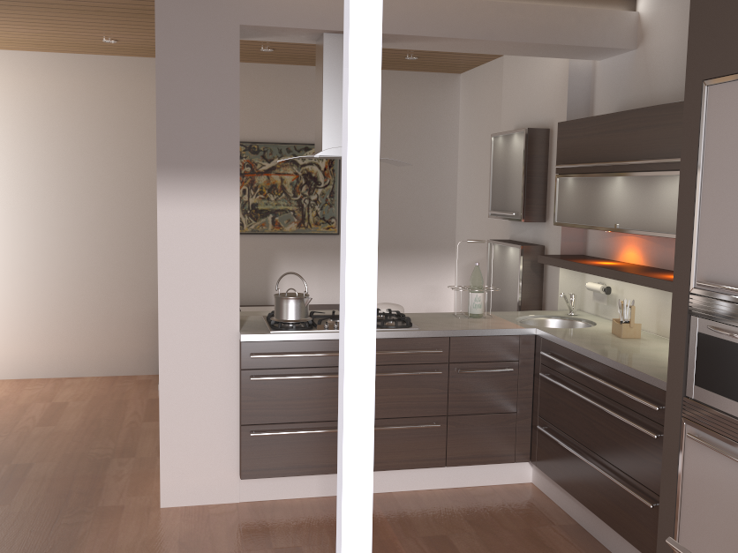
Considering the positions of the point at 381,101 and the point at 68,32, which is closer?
the point at 68,32

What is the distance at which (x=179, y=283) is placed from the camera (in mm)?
3899

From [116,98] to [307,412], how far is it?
3.74m

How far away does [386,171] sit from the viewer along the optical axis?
7.06m

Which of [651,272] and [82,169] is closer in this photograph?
[651,272]

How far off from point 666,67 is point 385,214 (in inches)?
134

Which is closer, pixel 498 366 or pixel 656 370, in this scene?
pixel 656 370

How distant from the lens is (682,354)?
292cm

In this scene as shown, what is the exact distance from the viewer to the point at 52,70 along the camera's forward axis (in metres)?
6.37

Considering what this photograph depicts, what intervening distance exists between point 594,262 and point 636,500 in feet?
4.87

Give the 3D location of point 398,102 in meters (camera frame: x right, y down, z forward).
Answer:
(0.27, -1.56, 7.01)

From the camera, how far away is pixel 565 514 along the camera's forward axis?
13.2 ft

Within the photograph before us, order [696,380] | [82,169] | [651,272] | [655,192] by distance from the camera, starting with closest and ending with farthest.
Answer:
[696,380] → [655,192] → [651,272] → [82,169]

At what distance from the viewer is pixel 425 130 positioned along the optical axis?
23.3 ft

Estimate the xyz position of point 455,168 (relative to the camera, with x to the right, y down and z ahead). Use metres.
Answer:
(0.80, -1.00, 7.20)

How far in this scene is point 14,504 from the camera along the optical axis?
4006mm

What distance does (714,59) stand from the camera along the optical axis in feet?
8.95

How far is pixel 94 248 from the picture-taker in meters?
6.59

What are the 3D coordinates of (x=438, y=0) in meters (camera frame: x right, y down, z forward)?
(0.36, -1.42, 4.02)

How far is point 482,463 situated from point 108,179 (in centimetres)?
405

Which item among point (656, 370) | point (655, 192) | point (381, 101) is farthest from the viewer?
point (381, 101)

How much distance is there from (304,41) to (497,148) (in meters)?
1.77

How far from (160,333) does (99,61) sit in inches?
137
